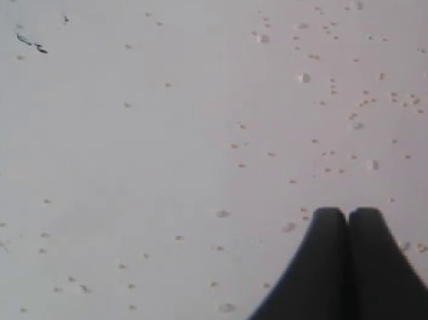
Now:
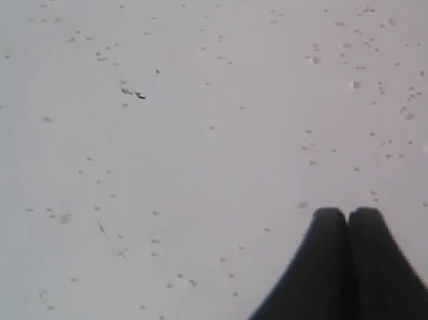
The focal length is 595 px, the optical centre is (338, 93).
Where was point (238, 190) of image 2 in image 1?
[151, 187]
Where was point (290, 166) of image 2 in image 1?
[215, 166]
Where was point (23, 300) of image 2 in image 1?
out of view
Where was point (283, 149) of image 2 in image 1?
[210, 144]
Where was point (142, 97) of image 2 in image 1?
[43, 51]
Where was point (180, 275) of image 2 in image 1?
[71, 279]
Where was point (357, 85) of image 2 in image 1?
[306, 78]
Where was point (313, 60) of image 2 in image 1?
[260, 37]
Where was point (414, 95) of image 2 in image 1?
[367, 101]
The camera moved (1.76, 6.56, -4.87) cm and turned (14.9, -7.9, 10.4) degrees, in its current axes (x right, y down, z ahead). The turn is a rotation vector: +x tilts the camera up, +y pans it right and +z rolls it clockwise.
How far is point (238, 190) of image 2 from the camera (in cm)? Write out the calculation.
In image 1: (151, 187)
Lens distortion: small
Corrected for the turn = (151, 187) rotated by (-14.9, 7.9, -10.4) degrees = (261, 377)
Disparity in y = 377 - 190 = 187 px
Pixels from centre = 377 - 93 = 284 px
Depth = (focal length * move down - pixels from centre * move ahead) / disparity = (595 * 6.56 - 284 * (-4.87)) / 187 = (3903.2 - (-1383.08)) / 187 = 5286.28 / 187 = 28.3 cm
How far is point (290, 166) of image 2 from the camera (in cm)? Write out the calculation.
In image 1: (215, 166)
Lens distortion: small
Corrected for the turn = (215, 166) rotated by (-14.9, 7.9, -10.4) degrees = (323, 344)
Disparity in y = 344 - 166 = 178 px
Pixels from centre = 344 - 93 = 251 px
Depth = (focal length * move down - pixels from centre * move ahead) / disparity = (595 * 6.56 - 251 * (-4.87)) / 178 = (3903.2 - (-1222.37)) / 178 = 5125.57 / 178 = 28.8 cm
